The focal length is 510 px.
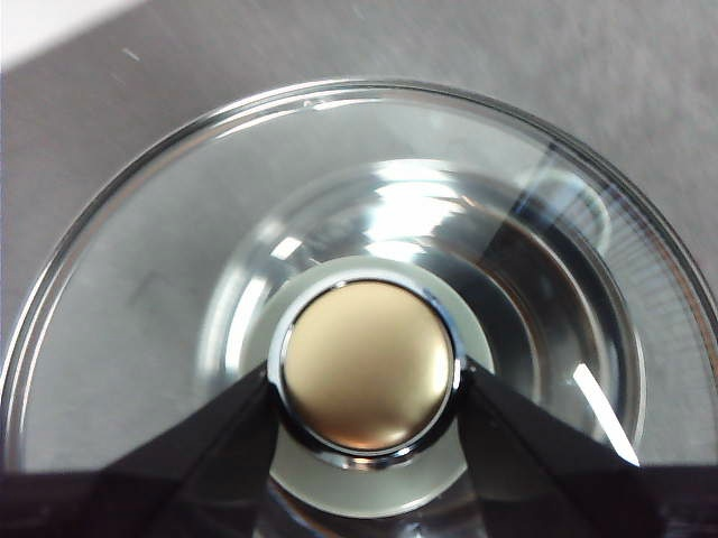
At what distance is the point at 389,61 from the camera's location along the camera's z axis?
0.51 metres

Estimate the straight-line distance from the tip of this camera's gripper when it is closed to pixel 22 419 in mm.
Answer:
100

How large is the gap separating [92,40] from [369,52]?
274 millimetres

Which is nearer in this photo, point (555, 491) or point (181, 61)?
point (555, 491)

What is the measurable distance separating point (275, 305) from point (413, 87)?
0.09 metres

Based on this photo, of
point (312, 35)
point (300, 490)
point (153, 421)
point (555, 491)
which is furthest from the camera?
point (312, 35)

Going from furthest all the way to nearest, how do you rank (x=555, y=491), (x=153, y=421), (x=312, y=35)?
(x=312, y=35) → (x=153, y=421) → (x=555, y=491)

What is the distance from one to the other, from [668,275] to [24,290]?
46.8cm

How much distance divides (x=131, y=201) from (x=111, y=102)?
392mm

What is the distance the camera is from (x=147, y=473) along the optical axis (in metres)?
0.08

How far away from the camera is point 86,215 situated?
15.3 centimetres

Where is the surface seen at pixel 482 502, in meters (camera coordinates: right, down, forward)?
(0.024, 0.049, 0.107)

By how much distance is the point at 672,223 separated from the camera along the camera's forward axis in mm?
472

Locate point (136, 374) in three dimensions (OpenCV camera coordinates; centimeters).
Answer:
(-18.8, 8.6, 41.6)

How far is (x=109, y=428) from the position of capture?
0.41m

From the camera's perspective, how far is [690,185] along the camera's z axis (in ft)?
1.59

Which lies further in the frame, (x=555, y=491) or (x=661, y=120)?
(x=661, y=120)

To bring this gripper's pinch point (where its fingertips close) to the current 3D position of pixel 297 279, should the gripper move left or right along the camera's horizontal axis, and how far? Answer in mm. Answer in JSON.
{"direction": "left", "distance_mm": 19}

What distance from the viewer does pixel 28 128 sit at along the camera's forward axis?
0.47 m

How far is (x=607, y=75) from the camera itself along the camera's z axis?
0.52 m

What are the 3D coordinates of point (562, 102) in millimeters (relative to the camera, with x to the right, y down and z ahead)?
(191, -164, 502)

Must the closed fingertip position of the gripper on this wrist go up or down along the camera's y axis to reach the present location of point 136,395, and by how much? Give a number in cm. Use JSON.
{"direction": "down", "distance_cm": 7.2}

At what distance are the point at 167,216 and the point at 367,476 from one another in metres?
0.32

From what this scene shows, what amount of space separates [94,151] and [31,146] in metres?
0.06

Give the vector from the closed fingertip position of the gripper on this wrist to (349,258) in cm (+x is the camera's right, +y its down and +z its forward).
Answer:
(-0.6, -3.3, 0.8)

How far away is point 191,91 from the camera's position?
19.31 inches
